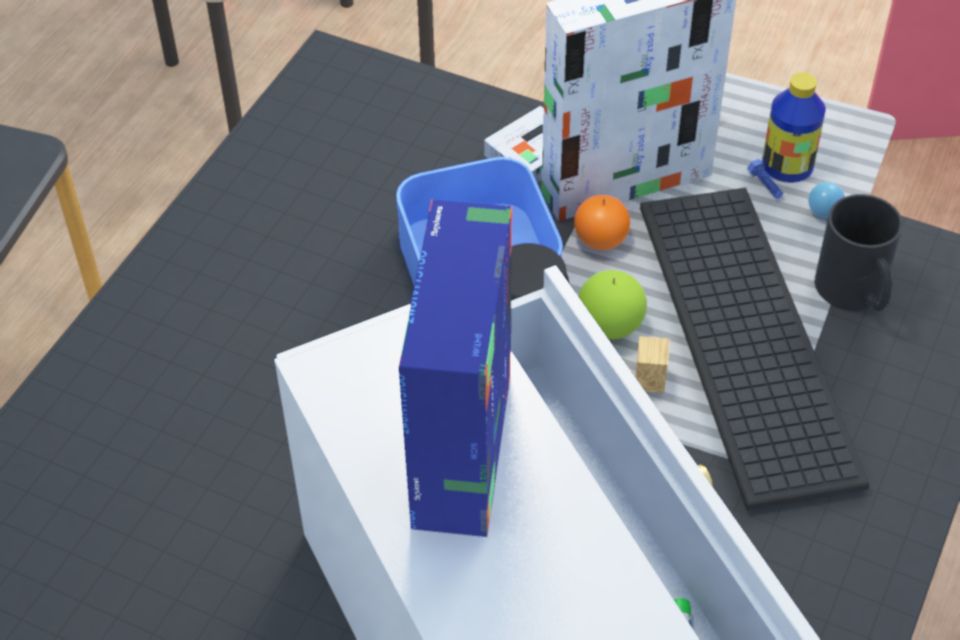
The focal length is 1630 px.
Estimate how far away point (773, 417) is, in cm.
171.8
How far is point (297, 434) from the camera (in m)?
1.464
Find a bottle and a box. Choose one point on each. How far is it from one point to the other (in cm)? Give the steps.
Bottle: at (794, 130), depth ≈ 189.7 cm
Box: at (631, 96), depth ≈ 181.3 cm
Gap in the image plane ≈ 20.0 cm
Depth gap = 189.7 − 181.3 = 8.4 cm
Distance = √(gap in the image plane² + depth gap²) = √(20.0² + 8.4²) = 21.7 cm
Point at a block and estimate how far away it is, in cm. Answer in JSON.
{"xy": [652, 363], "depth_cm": 172.4}
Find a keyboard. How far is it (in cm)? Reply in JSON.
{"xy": [751, 351], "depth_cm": 177.5}
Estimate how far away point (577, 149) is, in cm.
184.4
